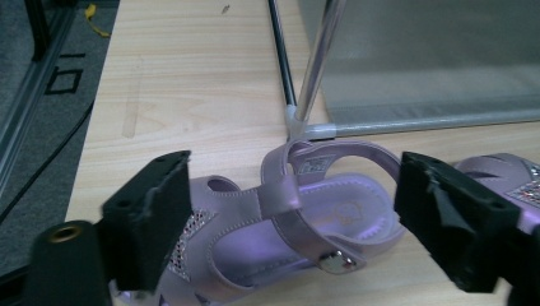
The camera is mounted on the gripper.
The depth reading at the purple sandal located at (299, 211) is 4.5 inches.
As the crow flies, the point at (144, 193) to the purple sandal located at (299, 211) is 2.5 inches.
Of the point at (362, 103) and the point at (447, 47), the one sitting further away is the point at (447, 47).
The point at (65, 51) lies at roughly 43.7 inches from the camera.
